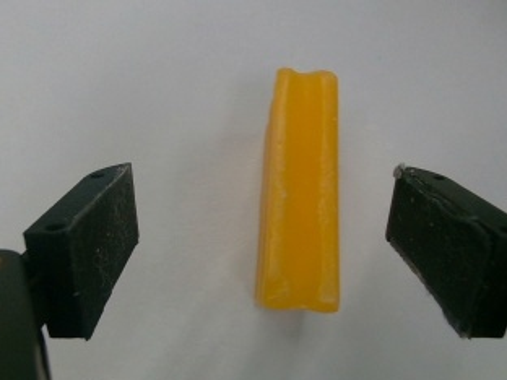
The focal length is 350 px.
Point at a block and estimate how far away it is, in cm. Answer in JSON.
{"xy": [301, 190], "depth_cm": 15.1}
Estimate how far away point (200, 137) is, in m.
0.229
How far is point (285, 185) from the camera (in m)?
0.151
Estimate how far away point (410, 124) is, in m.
0.233
